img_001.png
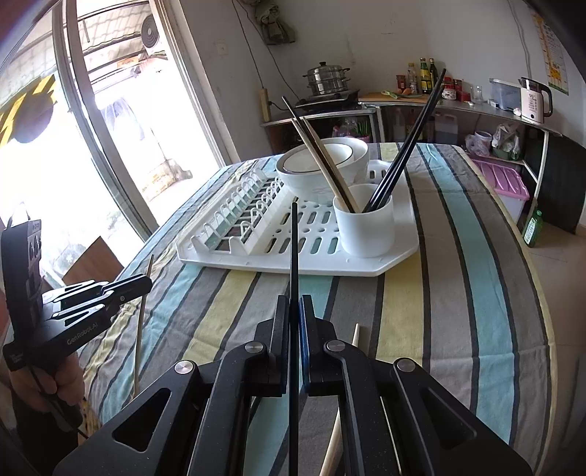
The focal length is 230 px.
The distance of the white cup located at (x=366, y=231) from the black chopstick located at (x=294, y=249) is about 106 mm.
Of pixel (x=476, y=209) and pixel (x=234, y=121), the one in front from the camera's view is pixel (x=476, y=209).
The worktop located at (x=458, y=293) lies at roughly 187 mm from the camera.
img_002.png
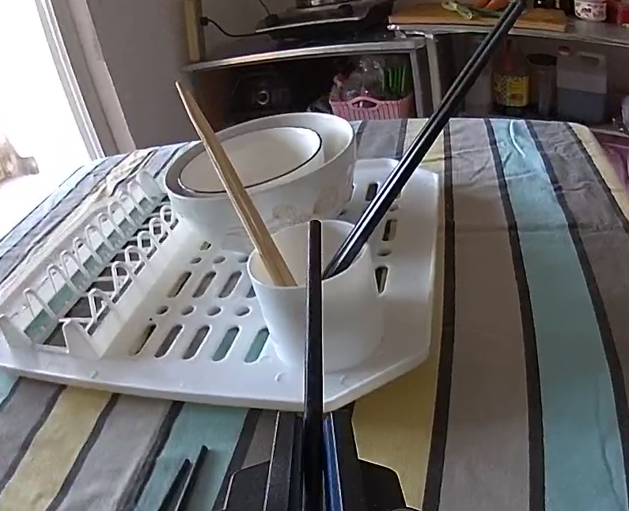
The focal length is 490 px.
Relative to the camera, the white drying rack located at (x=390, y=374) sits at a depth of 249 mm.
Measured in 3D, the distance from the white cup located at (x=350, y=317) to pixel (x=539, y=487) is 131 mm.
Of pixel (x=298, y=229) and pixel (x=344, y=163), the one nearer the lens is pixel (x=298, y=229).
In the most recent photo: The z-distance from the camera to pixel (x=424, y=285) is 305 mm.
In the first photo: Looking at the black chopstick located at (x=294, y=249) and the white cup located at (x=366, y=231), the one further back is the white cup.
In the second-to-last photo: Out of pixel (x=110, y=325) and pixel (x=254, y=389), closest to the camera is pixel (x=254, y=389).
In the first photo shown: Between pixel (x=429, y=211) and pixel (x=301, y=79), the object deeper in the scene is pixel (x=301, y=79).
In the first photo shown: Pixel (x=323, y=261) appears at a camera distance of 263 mm.
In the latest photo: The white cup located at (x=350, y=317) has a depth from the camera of 252 mm.
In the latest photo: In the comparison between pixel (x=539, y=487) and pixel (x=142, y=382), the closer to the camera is pixel (x=539, y=487).
